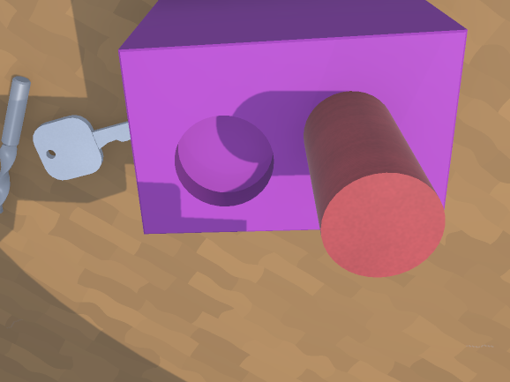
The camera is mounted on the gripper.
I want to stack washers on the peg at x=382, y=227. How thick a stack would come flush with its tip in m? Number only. 0.048
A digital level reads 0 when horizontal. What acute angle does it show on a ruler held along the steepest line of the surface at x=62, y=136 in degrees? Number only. 0
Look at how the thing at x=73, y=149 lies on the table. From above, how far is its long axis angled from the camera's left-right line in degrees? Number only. 15
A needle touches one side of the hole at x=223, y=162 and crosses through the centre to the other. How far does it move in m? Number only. 0.027
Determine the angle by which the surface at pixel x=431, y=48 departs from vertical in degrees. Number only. 90
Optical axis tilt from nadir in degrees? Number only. 27
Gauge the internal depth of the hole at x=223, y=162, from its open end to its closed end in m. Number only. 0.009
